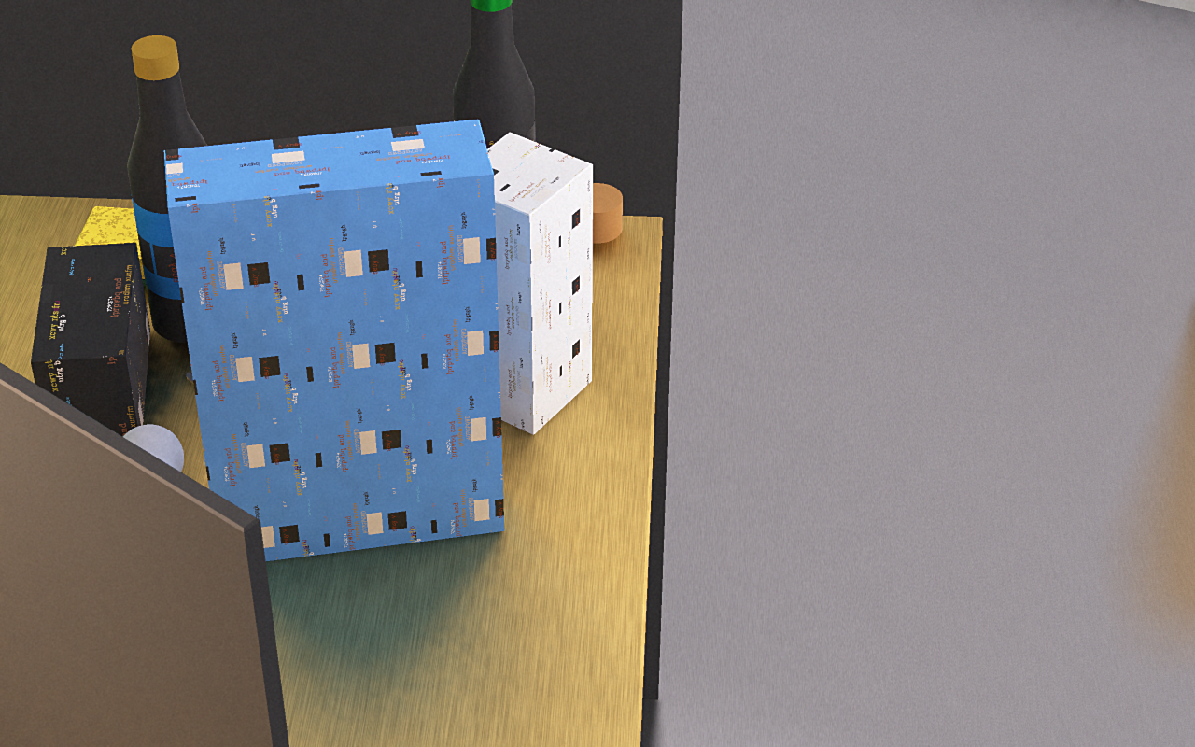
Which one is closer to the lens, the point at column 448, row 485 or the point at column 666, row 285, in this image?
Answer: The point at column 448, row 485.
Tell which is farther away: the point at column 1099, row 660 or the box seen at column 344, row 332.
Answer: The point at column 1099, row 660.
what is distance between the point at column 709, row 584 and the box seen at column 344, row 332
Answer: Around 1.47 m.
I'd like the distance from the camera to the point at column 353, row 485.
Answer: Around 1.38 m.
